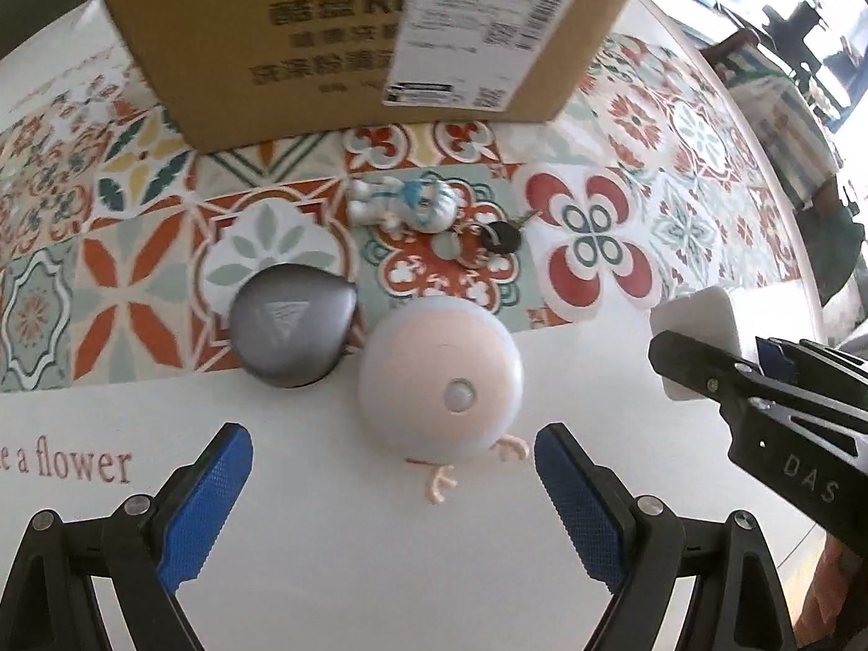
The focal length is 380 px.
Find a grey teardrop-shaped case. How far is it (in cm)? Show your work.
Location: (292, 314)
Endpoints: (271, 384), (305, 265)
Span in pixels = sqrt((305 - 271)^2 + (384 - 265)^2) = 124 px
Actual span ≈ 5.3 cm
Distance = focal length * actual span / span in pixels = 380 * 5.3 / 124 = 16.2 cm
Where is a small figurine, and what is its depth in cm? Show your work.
Location: (392, 202)
Endpoints: (348, 203), (457, 206)
Span in pixels = sqrt((457 - 348)^2 + (206 - 203)^2) = 109 px
Actual span ≈ 5.2 cm
Distance = focal length * actual span / span in pixels = 380 * 5.2 / 109 = 18.1 cm
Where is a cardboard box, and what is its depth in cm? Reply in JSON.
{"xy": [258, 20], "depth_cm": 11.3}
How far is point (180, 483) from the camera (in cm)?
7.8
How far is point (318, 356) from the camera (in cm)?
15.3
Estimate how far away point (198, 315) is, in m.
0.178
